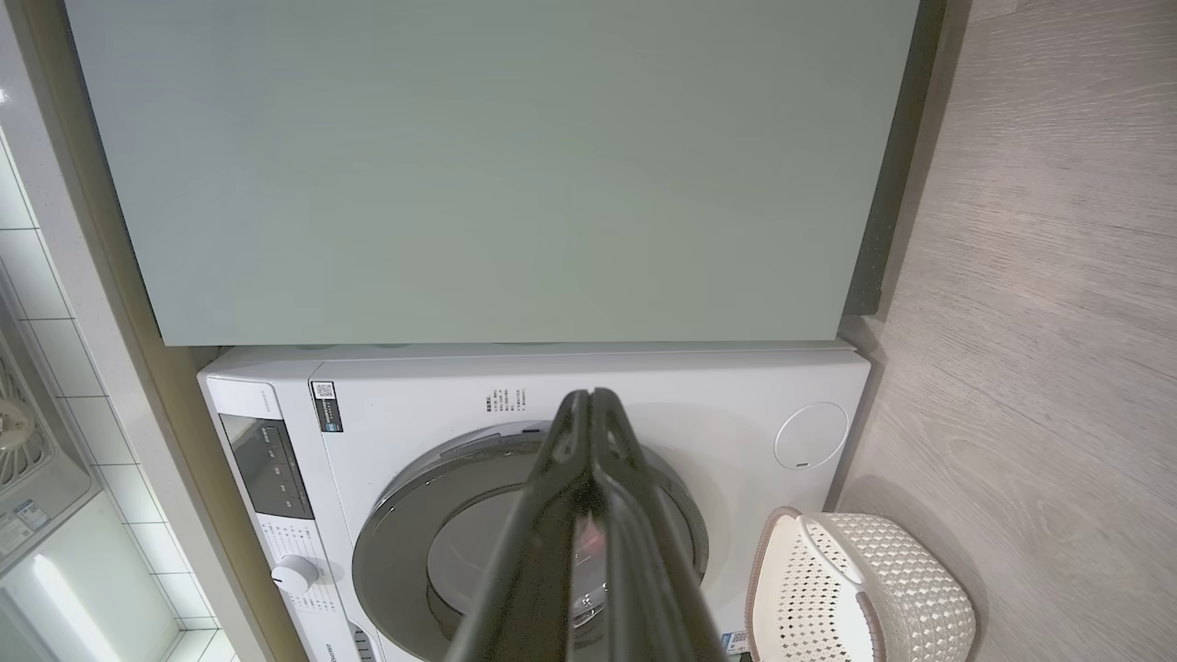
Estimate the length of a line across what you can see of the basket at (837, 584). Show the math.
Actual span ≈ 28.5 cm
Opposite edges: (749, 584), (958, 584)
Span in pixels = 958 − 749 = 209 px
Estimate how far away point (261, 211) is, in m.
0.45
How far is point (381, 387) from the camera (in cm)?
53.4
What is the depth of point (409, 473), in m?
0.56
